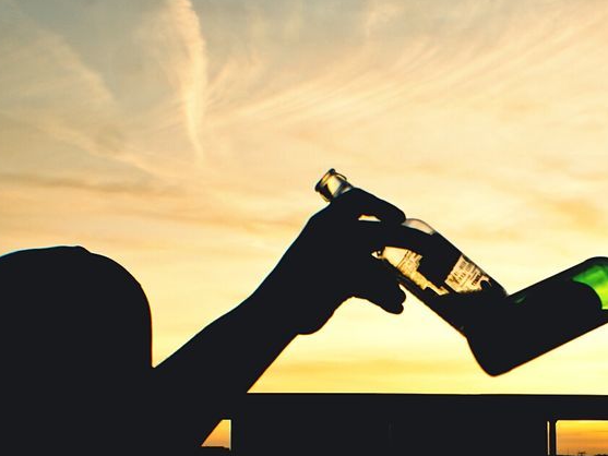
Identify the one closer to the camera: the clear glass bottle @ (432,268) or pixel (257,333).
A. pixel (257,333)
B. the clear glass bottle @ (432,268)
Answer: A. pixel (257,333)
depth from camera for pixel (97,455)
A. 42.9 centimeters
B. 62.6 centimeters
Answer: B. 62.6 centimeters
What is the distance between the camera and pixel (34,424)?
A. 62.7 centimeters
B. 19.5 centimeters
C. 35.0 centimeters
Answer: A. 62.7 centimeters
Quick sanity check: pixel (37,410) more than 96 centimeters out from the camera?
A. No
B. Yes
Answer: A. No
